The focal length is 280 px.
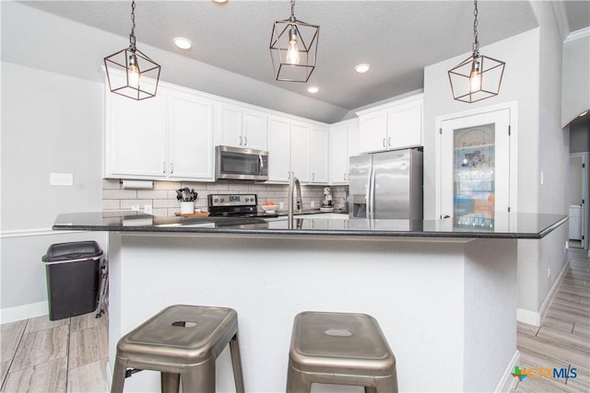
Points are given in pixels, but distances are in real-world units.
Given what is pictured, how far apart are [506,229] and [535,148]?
6.88 feet

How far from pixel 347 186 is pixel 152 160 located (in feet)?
10.1

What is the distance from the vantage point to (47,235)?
2844 millimetres

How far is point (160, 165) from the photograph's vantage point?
316 centimetres

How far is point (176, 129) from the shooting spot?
129 inches

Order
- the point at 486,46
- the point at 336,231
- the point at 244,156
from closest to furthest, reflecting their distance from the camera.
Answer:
the point at 336,231
the point at 486,46
the point at 244,156

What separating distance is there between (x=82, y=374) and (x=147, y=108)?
8.17ft

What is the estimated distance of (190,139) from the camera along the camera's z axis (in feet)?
11.1

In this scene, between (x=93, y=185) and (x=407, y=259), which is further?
(x=93, y=185)

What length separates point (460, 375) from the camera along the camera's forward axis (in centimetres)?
121

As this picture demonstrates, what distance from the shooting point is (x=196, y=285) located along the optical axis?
140cm

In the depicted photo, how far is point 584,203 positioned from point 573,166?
1075mm

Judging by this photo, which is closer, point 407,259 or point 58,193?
point 407,259

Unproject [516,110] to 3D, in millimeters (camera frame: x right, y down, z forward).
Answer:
(2098, -811, 2629)

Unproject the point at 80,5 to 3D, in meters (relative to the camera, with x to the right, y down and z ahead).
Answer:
(-1.73, -1.54, 2.25)

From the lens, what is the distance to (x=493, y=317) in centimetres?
145

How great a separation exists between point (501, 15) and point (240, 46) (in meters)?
2.36

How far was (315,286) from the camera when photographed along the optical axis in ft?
4.35

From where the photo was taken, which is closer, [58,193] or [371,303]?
[371,303]

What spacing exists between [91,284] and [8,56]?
7.48 feet

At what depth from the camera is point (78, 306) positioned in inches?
107

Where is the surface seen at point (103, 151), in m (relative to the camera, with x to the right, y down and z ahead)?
(-2.10, -0.49, 3.04)

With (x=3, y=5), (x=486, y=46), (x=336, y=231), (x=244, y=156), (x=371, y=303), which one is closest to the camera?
(x=336, y=231)
